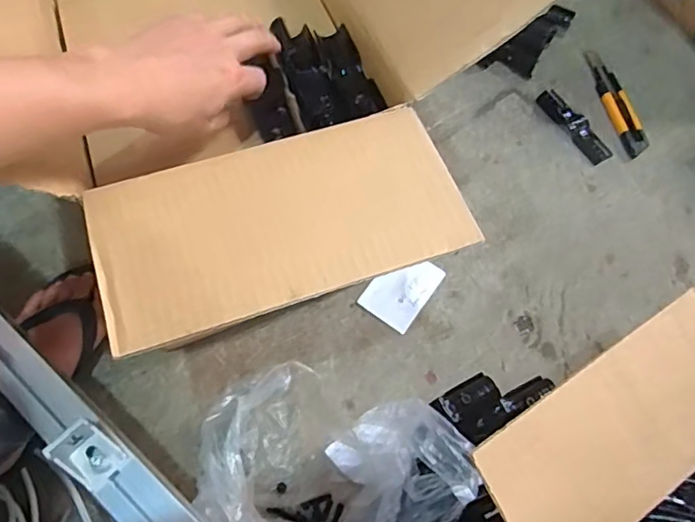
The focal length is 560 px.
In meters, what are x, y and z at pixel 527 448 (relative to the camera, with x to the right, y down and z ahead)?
(0.136, 0.142, 0.422)

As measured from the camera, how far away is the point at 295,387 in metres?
0.622

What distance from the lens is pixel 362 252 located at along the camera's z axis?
0.390m

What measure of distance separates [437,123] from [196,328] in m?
0.539

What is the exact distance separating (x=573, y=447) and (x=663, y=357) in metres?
0.116

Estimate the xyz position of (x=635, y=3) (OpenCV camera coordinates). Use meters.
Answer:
(0.465, -0.417, 0.902)

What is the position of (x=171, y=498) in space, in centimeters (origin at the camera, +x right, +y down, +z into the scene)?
(-13.9, 18.8, 44.1)

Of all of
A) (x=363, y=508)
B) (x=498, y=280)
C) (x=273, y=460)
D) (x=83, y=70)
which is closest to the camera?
(x=83, y=70)

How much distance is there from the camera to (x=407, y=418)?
484mm

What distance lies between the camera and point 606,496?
1.452 feet

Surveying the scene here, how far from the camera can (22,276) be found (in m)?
0.689

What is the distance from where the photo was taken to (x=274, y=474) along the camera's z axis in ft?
1.923

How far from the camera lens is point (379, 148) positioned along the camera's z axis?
43.6cm

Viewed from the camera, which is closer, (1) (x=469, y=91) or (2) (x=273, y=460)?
(2) (x=273, y=460)

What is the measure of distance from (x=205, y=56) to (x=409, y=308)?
37.1cm

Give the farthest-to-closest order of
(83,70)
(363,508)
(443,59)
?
(363,508) → (443,59) → (83,70)

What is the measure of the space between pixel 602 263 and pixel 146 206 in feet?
1.834

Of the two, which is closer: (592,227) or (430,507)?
(430,507)

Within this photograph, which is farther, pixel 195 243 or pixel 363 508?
pixel 363 508

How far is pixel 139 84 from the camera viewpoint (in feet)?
1.271

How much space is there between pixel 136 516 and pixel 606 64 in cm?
83.8

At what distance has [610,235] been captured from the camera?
0.723 m

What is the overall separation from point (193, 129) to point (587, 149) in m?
0.559
